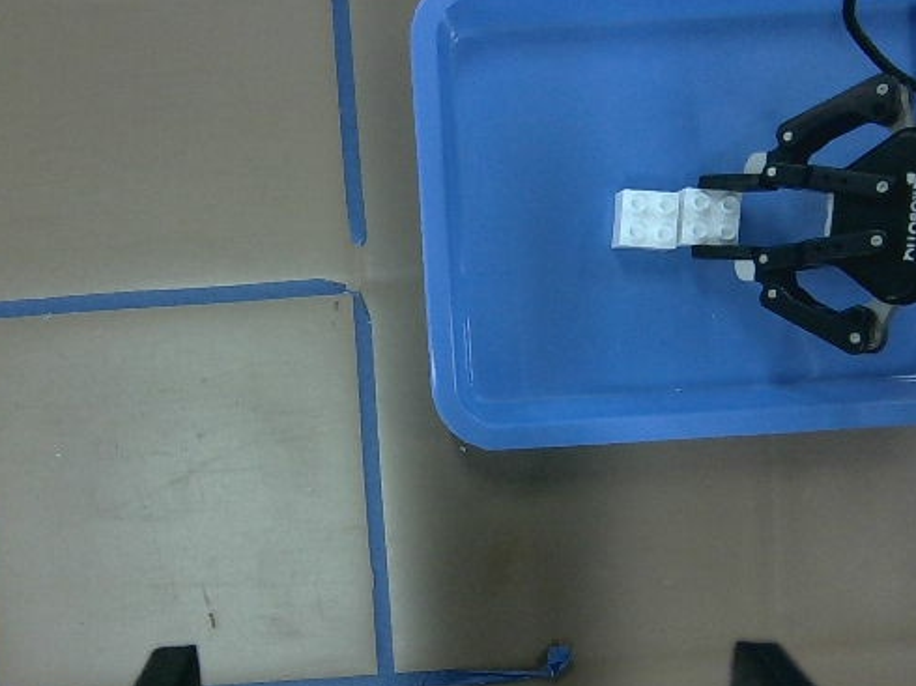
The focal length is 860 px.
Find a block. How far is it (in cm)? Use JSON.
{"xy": [645, 215], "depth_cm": 48.8}
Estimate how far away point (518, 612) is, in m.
0.519
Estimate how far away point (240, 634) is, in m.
0.521
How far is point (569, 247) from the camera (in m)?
0.509
